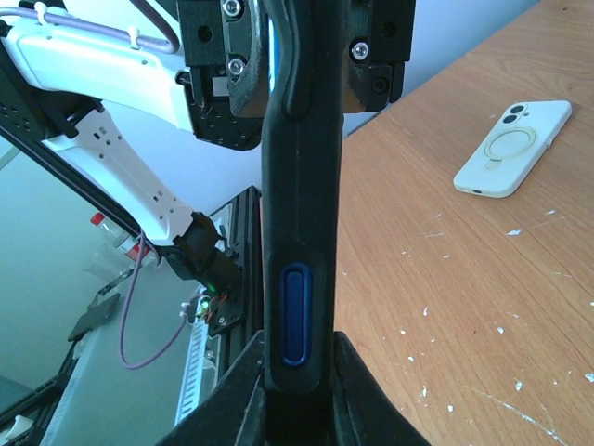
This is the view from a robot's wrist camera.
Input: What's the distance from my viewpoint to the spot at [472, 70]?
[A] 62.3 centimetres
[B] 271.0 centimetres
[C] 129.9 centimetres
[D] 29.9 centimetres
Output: A
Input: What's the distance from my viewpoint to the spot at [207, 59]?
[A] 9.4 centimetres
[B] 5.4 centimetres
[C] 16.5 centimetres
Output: C
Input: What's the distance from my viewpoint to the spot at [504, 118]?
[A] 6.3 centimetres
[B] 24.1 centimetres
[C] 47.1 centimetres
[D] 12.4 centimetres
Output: C
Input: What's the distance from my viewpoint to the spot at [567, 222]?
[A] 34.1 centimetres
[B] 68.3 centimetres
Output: A
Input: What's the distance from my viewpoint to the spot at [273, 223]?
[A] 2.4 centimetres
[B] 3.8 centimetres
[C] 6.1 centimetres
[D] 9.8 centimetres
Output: C
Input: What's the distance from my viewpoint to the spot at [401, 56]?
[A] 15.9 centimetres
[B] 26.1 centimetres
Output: A
